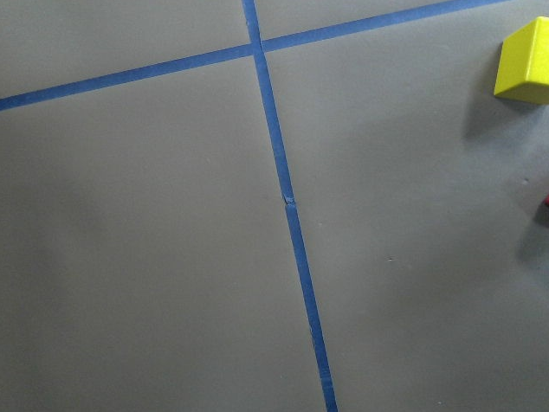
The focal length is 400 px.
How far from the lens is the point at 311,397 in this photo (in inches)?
14.40

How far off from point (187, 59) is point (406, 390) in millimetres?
352

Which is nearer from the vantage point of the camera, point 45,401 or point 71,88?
point 71,88

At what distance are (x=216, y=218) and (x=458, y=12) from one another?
270mm

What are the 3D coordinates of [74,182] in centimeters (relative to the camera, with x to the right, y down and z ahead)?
(-17.4, -2.1, 35.0)

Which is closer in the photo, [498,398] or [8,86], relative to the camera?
[8,86]

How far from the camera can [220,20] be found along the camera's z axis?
34.0 cm

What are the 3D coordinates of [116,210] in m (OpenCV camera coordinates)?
(-0.138, 0.004, 0.352)

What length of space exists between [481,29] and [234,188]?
249 millimetres

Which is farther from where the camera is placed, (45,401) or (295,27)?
(45,401)

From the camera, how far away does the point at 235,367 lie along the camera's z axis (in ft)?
1.193

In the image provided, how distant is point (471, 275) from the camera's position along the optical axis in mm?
357

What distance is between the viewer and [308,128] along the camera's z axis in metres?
0.347

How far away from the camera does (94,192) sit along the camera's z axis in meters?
0.351

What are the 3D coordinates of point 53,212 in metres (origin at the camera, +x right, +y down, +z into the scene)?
(-0.194, 0.006, 0.353)

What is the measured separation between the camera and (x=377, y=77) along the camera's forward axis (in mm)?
344

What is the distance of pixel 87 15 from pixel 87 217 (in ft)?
0.565

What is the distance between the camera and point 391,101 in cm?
34.5

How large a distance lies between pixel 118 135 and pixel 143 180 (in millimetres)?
44

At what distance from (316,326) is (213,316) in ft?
0.304

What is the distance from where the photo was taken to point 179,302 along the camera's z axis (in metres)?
0.359
